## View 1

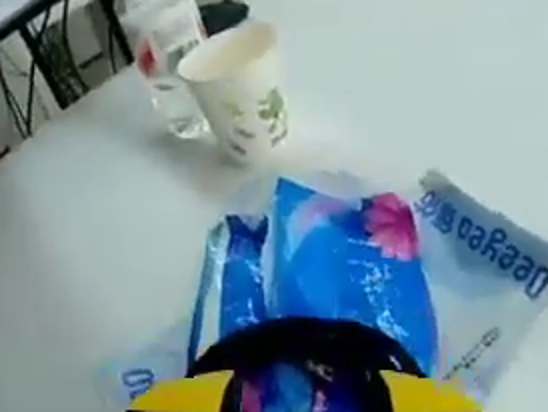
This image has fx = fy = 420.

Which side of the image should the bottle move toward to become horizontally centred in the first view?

right

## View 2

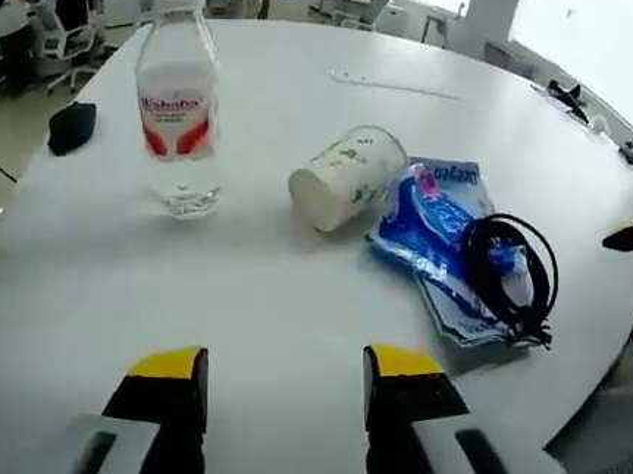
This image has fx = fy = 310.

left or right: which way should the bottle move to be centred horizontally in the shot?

right

